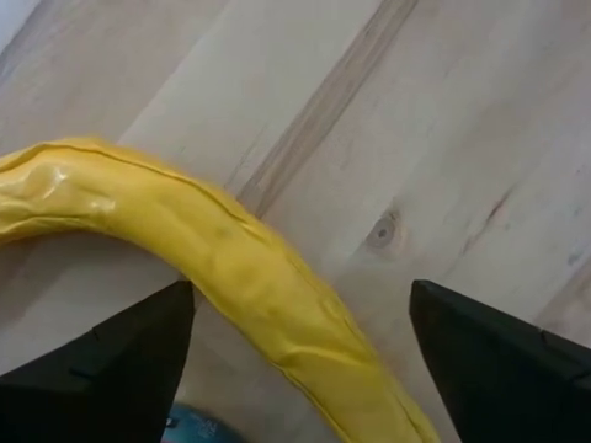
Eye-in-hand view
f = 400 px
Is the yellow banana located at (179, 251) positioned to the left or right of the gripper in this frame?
Left, judging by the image.

